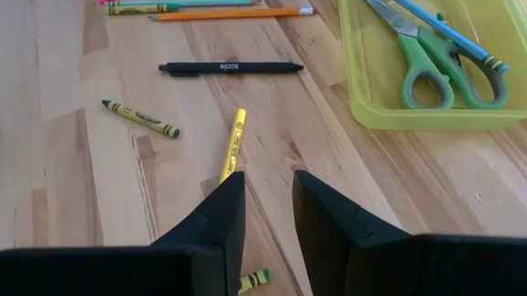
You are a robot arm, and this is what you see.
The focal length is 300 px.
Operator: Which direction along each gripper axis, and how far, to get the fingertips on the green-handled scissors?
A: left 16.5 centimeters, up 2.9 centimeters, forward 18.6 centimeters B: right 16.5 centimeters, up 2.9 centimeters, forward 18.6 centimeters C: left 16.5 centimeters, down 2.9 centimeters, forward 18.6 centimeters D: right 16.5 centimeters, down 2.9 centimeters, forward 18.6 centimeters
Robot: B
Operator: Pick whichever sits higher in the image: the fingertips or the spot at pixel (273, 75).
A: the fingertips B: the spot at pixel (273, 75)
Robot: B
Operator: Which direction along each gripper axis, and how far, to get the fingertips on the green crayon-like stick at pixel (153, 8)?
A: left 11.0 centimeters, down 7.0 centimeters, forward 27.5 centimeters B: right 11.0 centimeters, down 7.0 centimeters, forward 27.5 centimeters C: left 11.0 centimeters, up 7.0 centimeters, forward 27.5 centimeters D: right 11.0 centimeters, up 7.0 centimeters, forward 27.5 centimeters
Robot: C
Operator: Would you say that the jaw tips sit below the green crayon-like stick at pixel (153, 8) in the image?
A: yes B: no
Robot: A
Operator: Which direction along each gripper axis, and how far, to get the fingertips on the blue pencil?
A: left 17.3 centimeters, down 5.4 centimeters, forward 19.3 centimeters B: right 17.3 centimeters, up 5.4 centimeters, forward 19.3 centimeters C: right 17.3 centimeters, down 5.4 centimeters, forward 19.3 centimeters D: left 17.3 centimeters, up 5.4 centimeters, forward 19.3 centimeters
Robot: B
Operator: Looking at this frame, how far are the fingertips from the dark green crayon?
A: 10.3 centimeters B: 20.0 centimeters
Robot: B
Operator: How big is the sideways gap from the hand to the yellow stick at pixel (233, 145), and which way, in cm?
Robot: Left 1.6 centimeters
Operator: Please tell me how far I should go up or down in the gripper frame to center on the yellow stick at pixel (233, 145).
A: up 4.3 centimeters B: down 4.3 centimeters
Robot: B
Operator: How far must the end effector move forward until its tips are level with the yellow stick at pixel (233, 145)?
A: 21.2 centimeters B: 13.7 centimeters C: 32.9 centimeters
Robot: B
